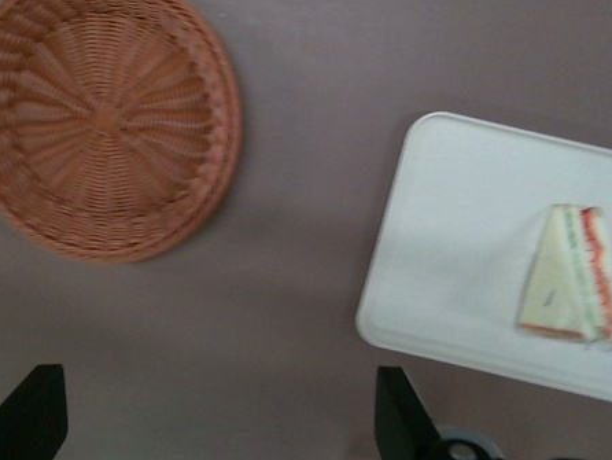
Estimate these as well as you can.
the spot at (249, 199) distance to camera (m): 0.581
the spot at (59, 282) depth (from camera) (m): 0.605
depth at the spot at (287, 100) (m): 0.556
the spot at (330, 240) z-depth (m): 0.593
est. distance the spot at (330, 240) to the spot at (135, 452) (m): 0.362
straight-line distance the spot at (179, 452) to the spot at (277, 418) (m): 0.133
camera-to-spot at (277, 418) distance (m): 0.645
